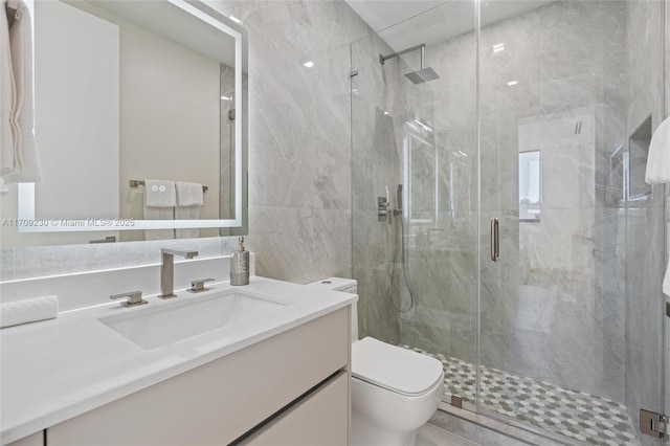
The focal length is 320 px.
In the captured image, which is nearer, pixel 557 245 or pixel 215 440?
pixel 215 440

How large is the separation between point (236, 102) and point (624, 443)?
2441 millimetres

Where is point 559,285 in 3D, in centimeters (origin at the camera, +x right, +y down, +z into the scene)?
(139, 39, 196)

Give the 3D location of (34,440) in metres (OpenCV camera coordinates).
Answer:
(-0.40, 0.29, 0.42)

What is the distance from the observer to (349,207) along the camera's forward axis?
214cm

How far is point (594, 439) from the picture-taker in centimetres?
156

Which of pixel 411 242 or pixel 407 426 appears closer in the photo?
pixel 407 426

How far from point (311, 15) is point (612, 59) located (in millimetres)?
1729

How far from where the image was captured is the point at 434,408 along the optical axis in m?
1.32

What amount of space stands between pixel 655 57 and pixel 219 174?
2004mm

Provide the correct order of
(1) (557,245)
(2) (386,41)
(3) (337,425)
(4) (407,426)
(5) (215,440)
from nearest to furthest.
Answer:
1. (5) (215,440)
2. (3) (337,425)
3. (4) (407,426)
4. (1) (557,245)
5. (2) (386,41)

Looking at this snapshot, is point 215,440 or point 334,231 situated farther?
point 334,231

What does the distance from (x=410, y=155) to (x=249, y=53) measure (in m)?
1.30

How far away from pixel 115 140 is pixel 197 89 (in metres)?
0.39

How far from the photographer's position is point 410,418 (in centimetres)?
123

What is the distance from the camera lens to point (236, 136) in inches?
54.2

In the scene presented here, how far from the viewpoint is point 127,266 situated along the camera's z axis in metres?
1.02

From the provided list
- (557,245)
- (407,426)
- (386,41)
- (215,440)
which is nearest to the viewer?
(215,440)

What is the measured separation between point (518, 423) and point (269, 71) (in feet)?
7.25

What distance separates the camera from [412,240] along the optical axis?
7.63ft

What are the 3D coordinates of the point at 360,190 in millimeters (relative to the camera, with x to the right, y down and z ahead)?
(181, -232, 2229)

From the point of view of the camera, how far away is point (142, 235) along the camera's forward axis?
106 cm

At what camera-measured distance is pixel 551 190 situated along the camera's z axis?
6.44 feet
